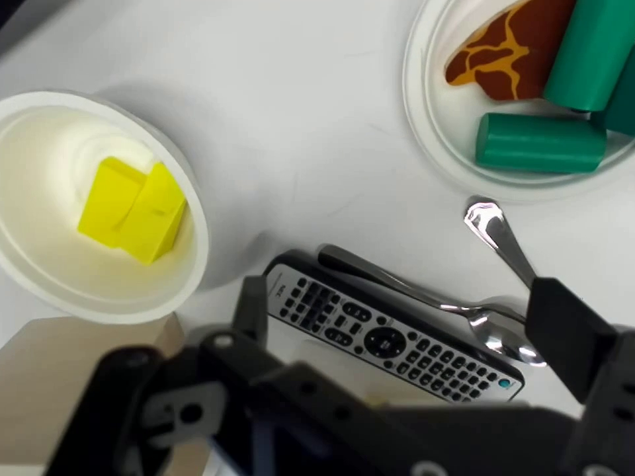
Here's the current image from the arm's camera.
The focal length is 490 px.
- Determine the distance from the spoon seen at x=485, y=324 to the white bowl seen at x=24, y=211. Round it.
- ~32 cm
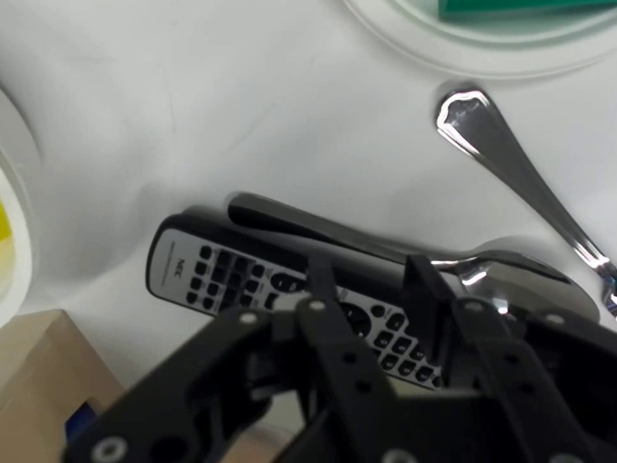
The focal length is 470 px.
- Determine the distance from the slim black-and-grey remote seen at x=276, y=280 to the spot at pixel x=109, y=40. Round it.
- ~12 cm
